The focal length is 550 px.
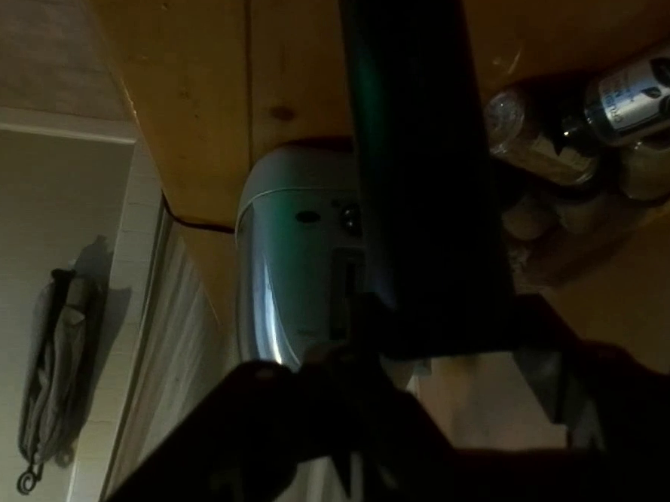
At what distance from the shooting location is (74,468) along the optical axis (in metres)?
1.848

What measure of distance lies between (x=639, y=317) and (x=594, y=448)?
0.382 metres

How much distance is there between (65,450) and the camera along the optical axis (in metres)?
1.883

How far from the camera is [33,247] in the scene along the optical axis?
216.9 centimetres

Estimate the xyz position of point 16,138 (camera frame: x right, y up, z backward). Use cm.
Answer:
(-131.4, 46.5, -232.9)

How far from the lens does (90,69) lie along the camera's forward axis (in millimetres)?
2041

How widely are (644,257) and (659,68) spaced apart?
0.193 meters

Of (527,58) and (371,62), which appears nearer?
(371,62)

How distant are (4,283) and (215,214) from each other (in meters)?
1.894

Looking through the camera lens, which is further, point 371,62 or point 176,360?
point 176,360

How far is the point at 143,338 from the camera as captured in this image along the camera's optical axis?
1.967 m

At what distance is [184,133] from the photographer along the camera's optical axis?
1.391 feet

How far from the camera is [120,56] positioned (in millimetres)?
333

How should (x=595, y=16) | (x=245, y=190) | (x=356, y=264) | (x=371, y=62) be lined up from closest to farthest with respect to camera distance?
(x=371, y=62)
(x=595, y=16)
(x=356, y=264)
(x=245, y=190)

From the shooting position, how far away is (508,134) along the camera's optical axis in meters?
0.330

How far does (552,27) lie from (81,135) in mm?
2395

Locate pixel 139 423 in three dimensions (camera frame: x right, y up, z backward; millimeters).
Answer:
(-654, -578, -1865)
